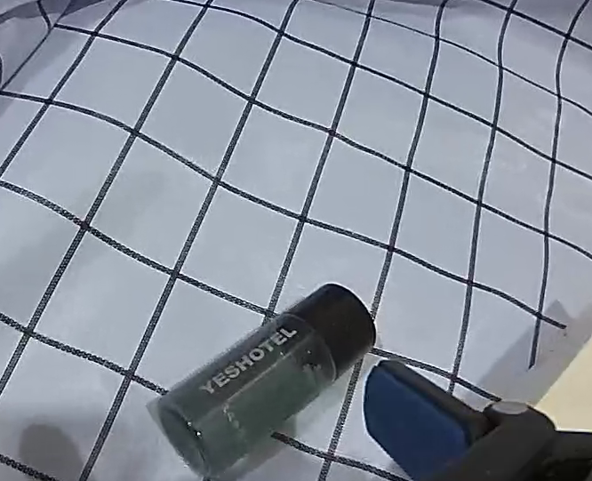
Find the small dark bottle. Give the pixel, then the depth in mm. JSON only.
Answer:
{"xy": [265, 384], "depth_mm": 185}

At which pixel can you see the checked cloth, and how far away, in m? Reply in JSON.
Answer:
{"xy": [238, 131], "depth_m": 0.254}

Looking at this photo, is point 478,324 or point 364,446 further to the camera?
point 478,324

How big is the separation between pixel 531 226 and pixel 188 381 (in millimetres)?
169

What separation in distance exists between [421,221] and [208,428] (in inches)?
5.03

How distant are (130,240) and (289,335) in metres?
0.065

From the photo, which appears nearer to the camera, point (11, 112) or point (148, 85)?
point (11, 112)

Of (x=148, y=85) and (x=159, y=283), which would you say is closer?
(x=159, y=283)

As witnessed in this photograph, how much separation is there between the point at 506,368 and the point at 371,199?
0.084 meters

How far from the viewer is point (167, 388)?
7.90 inches

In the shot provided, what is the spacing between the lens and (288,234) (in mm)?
242

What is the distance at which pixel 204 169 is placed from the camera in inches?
9.51

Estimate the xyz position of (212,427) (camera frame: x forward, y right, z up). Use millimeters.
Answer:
(175, -22, -51)

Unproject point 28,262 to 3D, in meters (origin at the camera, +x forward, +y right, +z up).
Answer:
(0.201, -0.085, -0.008)

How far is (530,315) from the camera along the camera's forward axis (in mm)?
258

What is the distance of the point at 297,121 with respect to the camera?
26.6 cm

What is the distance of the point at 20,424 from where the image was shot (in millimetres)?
172

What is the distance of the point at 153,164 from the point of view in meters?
0.235

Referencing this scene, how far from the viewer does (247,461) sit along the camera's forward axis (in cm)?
19.8
